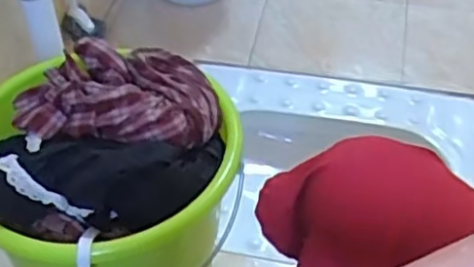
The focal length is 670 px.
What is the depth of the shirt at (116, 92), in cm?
74.6
